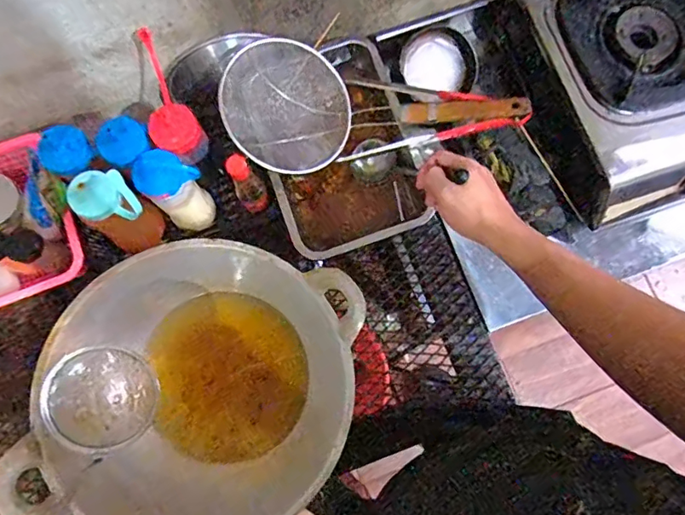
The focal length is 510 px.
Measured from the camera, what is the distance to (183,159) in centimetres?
65.8

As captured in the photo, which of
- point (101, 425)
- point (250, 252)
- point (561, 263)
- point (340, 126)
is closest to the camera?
point (561, 263)

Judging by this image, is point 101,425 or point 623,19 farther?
point 623,19

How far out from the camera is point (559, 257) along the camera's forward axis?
0.482 m

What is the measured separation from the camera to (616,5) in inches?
27.90

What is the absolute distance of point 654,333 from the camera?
0.436 m

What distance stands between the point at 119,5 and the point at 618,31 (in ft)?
2.155

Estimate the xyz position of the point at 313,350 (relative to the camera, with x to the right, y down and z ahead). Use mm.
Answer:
(-39, 127, 703)

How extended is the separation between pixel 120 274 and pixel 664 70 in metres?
0.786

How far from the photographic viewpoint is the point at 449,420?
72.2 centimetres

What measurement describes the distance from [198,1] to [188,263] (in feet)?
1.109

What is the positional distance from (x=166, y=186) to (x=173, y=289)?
0.541 ft

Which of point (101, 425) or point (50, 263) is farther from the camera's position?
point (50, 263)

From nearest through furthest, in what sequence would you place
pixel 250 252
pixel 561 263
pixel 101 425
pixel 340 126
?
1. pixel 561 263
2. pixel 101 425
3. pixel 250 252
4. pixel 340 126

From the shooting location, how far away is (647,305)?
0.437 meters

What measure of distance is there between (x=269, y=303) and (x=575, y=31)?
56.5 centimetres

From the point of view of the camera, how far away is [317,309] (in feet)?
2.262

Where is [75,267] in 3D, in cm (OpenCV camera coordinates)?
(-37.5, 1.4, 72.3)

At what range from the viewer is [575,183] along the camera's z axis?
0.737m

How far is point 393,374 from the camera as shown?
2.438 ft

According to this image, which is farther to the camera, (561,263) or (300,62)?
(300,62)

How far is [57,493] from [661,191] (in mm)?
860

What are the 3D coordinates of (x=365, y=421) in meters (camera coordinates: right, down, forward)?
(0.033, 0.229, 0.719)
